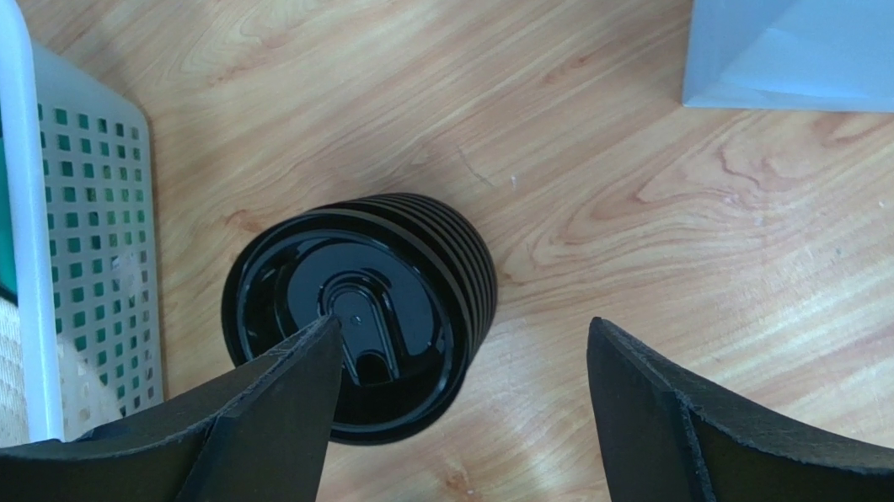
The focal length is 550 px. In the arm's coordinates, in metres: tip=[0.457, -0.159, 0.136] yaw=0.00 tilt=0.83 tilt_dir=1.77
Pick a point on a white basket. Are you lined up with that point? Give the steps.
White basket: at (31, 245)
Going straight down, the gripper lands at: (518, 285)
Error right in the image: about -0.160 m
Error up in the image: about 0.021 m
Image right, in the arm's axes = (cos(yaw), sin(yaw)) = (cos(0.00), sin(0.00)) = (1.000, 0.000)
Image up, in the arm's axes = (-sin(yaw), cos(yaw)) = (0.000, 1.000)
Move = error right * image right + error up * image up = -0.160 * (1.000, 0.000) + 0.021 * (0.000, 1.000) = (-0.160, 0.021) m
Target = tip + move = (0.457, -0.159) + (-0.160, 0.021) = (0.297, -0.138) m
Distance to move = sqrt((-0.160)^2 + 0.021^2) = 0.161 m
Lined up (within 0.02 m)? 0.161 >= 0.02, so no
